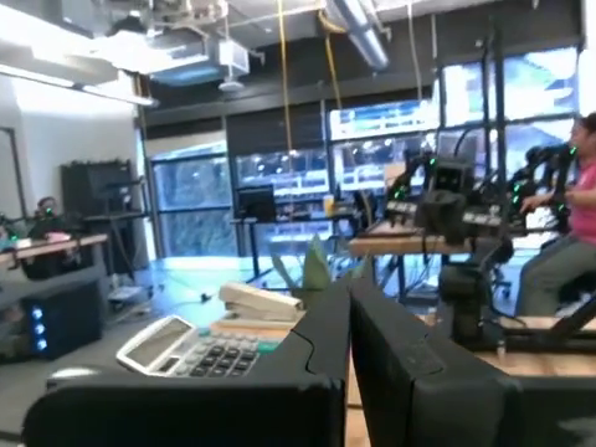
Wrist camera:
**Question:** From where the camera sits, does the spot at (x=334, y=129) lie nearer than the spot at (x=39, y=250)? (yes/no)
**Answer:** no

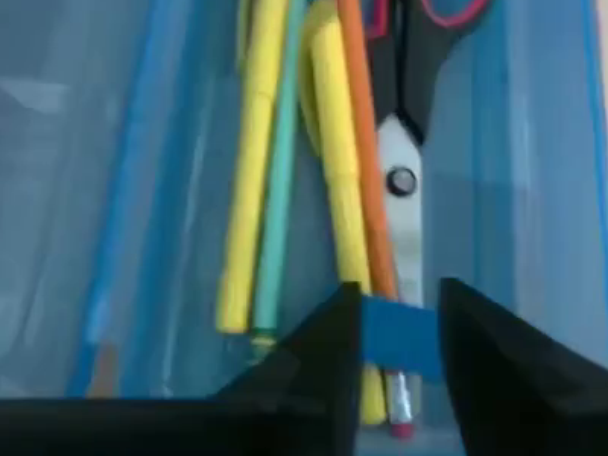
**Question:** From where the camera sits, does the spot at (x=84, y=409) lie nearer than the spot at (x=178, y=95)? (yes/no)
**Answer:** yes

